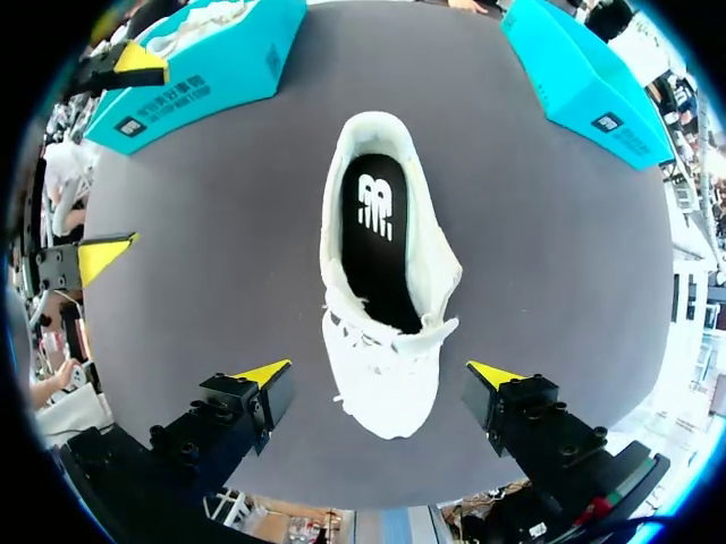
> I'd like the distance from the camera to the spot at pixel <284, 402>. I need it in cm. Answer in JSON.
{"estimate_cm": 8.9}
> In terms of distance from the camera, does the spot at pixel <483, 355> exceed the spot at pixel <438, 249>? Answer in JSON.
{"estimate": true}
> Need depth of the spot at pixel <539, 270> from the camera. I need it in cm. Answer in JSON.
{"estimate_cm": 25.5}
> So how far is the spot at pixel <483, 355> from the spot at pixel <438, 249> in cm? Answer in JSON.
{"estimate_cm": 17.7}
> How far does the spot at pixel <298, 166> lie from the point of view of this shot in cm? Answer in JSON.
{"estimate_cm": 23.7}
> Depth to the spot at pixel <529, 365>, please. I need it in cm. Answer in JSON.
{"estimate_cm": 25.9}
